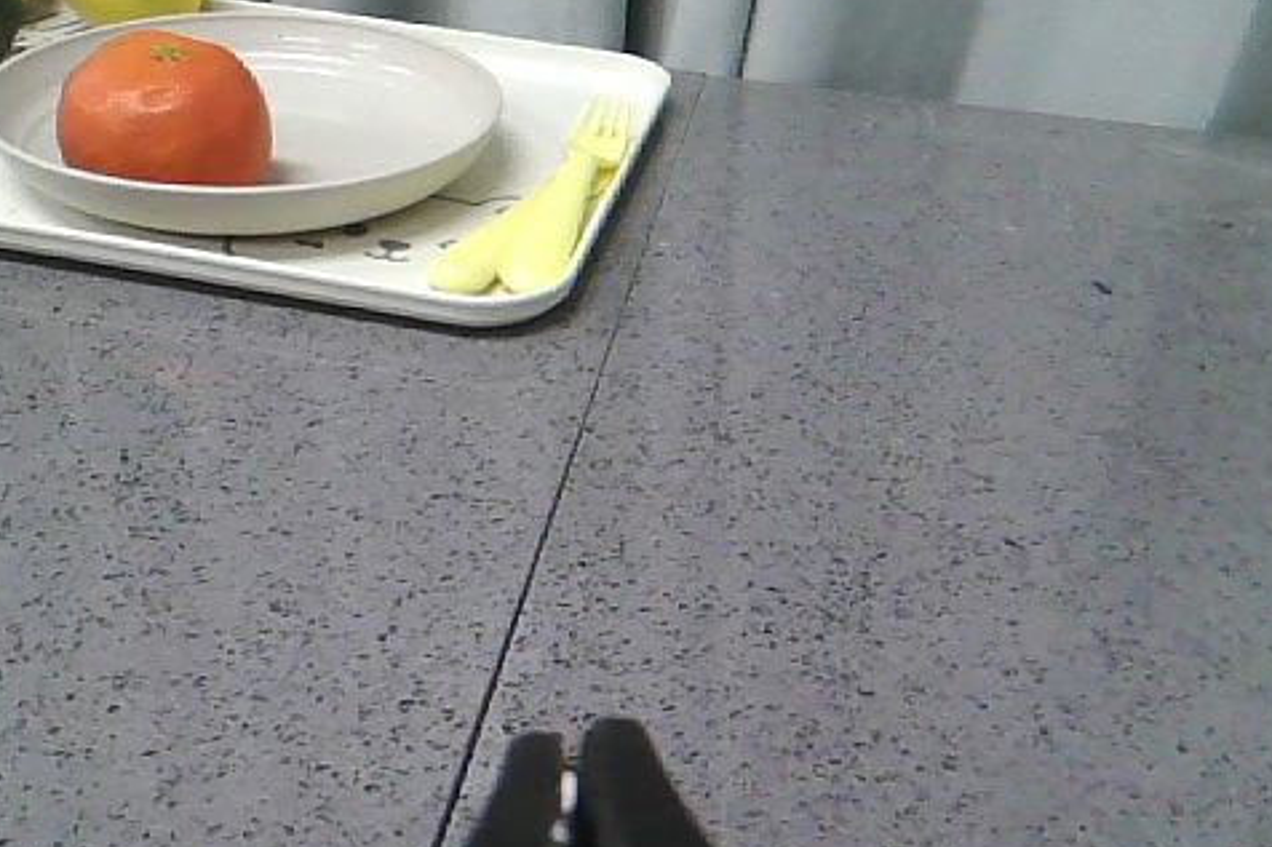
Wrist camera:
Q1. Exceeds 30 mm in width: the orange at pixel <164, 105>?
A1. yes

